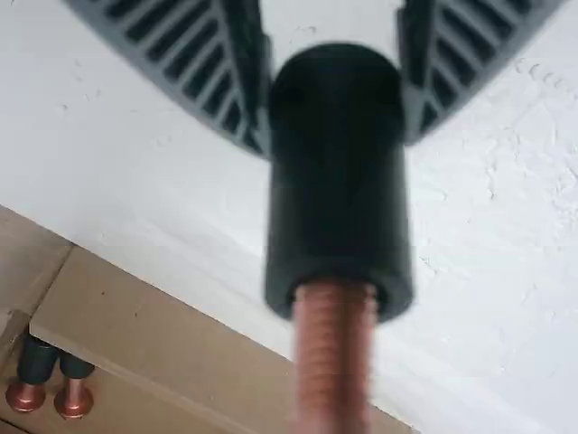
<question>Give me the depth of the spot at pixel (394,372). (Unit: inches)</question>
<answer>Approx. 10.3 inches.</answer>
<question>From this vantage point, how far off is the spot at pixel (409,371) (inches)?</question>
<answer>Approx. 10.2 inches.</answer>
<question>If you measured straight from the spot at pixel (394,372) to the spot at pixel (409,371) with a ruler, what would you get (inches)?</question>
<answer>Approx. 0.4 inches.</answer>
